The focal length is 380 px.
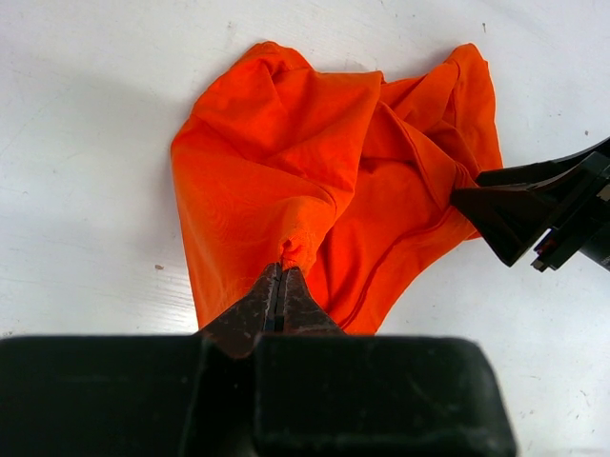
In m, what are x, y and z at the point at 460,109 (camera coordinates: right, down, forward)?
(0.164, -0.124, 0.375)

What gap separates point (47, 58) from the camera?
0.881 ft

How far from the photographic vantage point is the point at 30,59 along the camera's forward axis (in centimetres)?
26.5

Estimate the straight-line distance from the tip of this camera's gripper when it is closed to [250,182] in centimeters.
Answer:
12.6

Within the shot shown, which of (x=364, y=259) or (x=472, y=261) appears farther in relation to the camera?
(x=472, y=261)

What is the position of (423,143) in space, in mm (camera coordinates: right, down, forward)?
(108, -77, 321)

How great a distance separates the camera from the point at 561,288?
1.623 feet

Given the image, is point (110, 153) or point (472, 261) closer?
point (110, 153)

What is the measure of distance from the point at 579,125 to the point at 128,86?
51.5cm

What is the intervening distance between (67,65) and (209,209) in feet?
0.53

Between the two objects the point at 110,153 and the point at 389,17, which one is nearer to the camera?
the point at 110,153

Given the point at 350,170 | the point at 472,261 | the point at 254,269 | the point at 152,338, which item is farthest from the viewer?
the point at 472,261

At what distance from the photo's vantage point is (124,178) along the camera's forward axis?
29.8 cm

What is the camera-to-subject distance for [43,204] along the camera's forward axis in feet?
0.92

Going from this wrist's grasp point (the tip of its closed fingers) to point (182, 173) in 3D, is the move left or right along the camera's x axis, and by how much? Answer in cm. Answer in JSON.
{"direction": "left", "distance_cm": 7.9}

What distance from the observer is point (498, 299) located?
45.7 cm

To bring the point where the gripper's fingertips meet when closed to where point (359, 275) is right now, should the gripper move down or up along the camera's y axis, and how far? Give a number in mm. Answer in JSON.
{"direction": "down", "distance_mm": 24}

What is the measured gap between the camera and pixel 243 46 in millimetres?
313

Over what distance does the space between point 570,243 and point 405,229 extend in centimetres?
13.4

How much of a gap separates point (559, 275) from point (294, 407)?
1.885ft

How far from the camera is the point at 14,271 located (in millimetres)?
281

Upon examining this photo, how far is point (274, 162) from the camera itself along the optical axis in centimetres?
28.9

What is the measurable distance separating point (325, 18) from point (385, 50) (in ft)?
0.22

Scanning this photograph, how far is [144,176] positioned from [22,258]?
10.9 centimetres

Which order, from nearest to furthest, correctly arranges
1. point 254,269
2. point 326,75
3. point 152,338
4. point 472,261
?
point 152,338 < point 254,269 < point 326,75 < point 472,261

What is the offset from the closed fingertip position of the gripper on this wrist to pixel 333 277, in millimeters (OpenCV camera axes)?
(38, 26, 201)

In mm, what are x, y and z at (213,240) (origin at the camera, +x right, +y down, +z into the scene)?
(-50, 5, 220)
